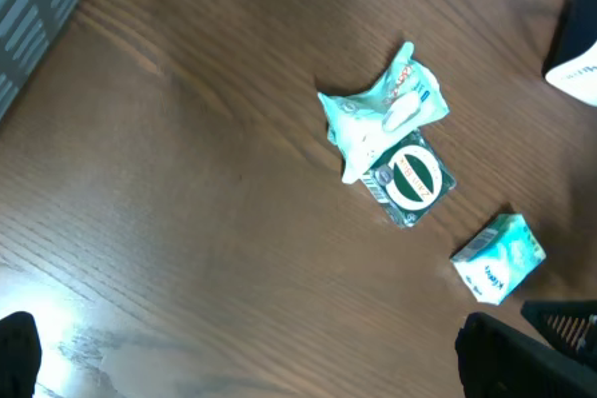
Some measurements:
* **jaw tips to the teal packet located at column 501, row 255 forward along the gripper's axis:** 252mm
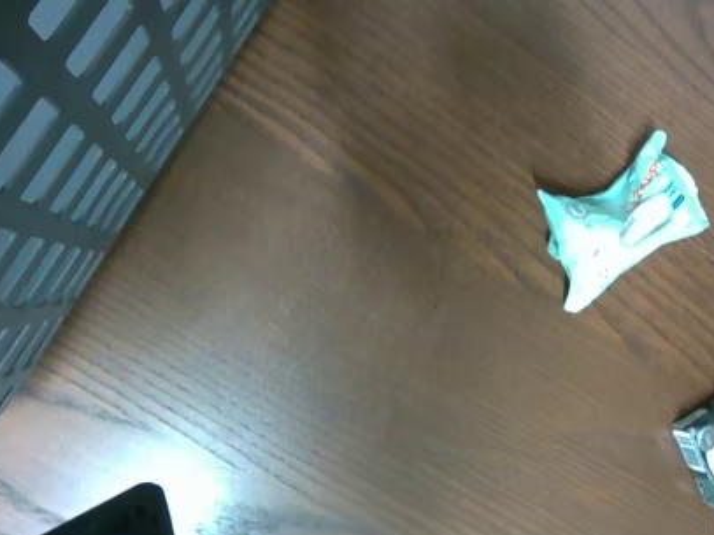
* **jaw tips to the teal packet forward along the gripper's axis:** 272mm
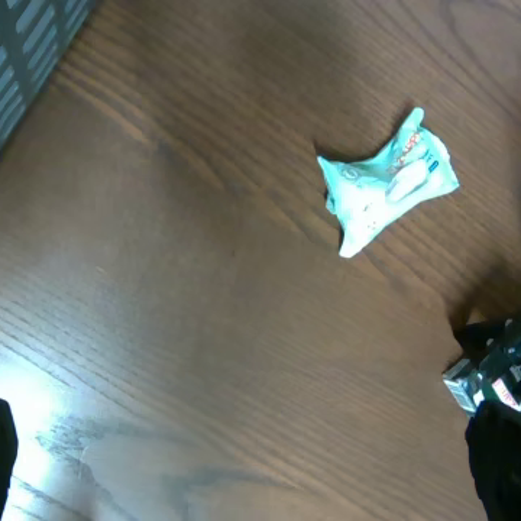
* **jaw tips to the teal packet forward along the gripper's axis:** 270mm
